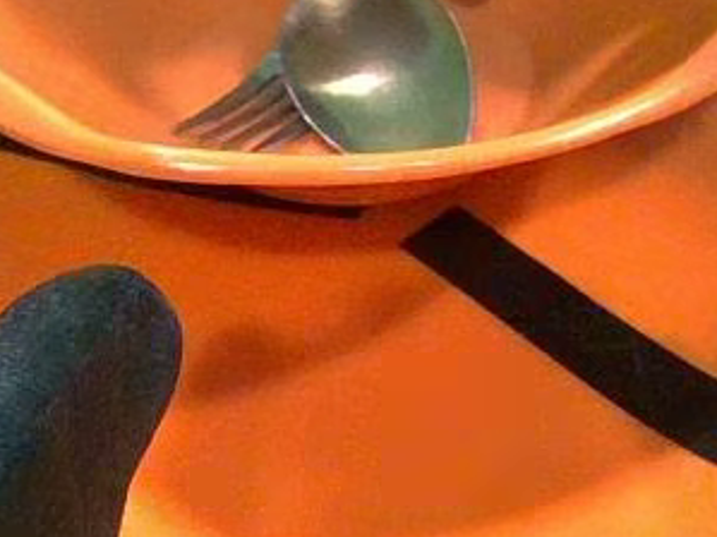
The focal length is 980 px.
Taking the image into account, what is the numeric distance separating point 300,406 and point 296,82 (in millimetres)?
74

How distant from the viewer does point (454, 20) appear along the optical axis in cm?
21.1

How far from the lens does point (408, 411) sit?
0.166 metres

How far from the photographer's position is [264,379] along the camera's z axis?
171mm

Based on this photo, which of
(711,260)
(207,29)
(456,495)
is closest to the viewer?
(456,495)

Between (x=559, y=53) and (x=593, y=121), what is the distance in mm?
94

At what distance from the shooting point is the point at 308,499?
0.153 m

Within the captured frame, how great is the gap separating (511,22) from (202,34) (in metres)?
0.073

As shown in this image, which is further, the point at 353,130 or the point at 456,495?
the point at 353,130

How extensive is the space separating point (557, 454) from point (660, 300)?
3.9 centimetres

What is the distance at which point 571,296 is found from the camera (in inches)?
7.08

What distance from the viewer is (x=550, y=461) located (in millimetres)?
156

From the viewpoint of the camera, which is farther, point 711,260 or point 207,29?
point 207,29

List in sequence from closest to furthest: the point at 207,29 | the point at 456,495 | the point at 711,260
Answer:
1. the point at 456,495
2. the point at 711,260
3. the point at 207,29

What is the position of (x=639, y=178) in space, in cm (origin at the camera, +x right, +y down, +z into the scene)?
(5.8, -1.9, 19.8)

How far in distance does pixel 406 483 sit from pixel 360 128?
77 mm

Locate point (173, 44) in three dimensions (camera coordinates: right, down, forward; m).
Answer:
(-0.042, -0.051, 0.223)

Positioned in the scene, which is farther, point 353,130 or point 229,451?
point 353,130

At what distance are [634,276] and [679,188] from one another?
2.6cm

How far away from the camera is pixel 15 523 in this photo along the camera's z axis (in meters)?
0.066

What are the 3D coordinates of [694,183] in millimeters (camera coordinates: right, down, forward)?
(68, -17, 196)

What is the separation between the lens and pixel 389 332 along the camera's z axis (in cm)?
17.7

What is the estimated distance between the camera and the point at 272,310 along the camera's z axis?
0.596 ft
